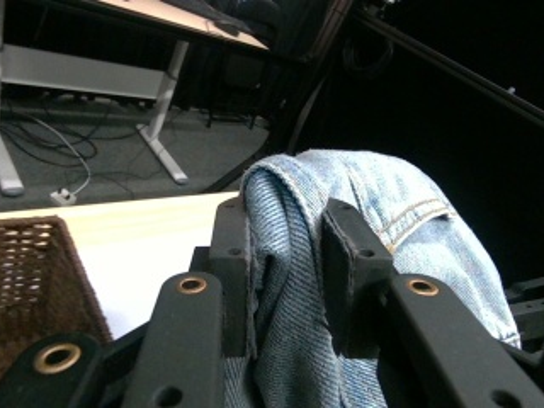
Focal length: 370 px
### Estimate the real-world distance between point (194,80) and point (541,186).
1.97 metres

### Could you estimate how far point (211,109) is from the camera?
2.60 metres

### What distance is point (524,293) from the camera at?
0.24 metres

### I'd like to know the distance between point (211,109) and point (524,293).
2.54 metres

### Point (130,94) and point (274,97): distance?
1.40 metres

### More than 1 metre between the camera and point (274,97)? Return a boolean.
true

### Can you tell me whether point (237,50) or point (130,94) is closer to the camera?
point (237,50)

